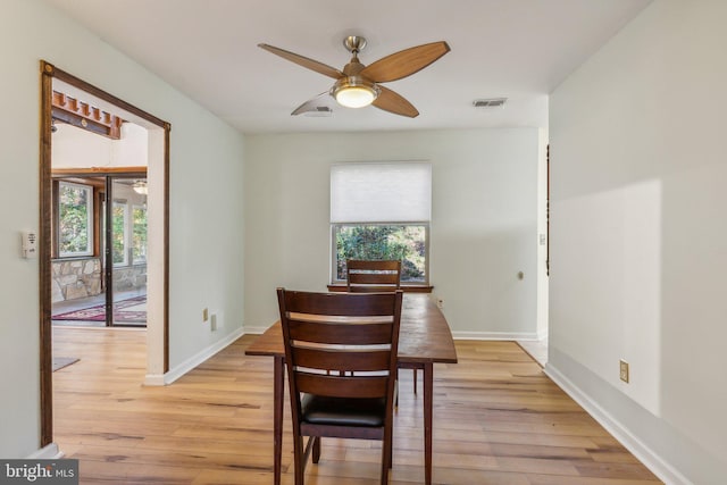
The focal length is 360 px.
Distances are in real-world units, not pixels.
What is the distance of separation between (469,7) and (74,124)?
12.0 feet

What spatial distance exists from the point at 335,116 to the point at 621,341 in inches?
120

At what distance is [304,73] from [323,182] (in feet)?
5.56

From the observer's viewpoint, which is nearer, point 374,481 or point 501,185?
point 374,481

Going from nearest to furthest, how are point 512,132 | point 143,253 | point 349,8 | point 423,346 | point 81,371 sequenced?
point 423,346 → point 349,8 → point 81,371 → point 512,132 → point 143,253

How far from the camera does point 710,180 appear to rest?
156 cm

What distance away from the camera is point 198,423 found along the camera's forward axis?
2340 mm

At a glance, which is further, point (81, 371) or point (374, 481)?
point (81, 371)

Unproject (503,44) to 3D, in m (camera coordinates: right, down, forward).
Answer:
(0.92, -1.29, 2.34)

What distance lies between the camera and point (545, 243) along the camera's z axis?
4199mm

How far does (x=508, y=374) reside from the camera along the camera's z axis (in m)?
3.15

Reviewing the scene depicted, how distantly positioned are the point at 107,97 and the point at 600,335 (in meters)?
3.60

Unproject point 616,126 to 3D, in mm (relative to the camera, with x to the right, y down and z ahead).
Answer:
(1571, -720, 2230)

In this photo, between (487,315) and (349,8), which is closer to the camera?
(349,8)

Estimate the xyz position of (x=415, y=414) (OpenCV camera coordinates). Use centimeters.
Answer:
(36, 118, 247)

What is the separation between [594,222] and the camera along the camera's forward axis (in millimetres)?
2469

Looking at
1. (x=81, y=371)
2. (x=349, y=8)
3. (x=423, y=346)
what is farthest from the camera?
(x=81, y=371)

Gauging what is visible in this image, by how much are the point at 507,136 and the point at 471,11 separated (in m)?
2.38

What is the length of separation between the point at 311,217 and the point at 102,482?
120 inches

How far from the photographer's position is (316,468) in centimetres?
190

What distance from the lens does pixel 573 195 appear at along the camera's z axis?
2.77 m

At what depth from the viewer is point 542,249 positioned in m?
4.19

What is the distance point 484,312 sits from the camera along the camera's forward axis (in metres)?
4.16
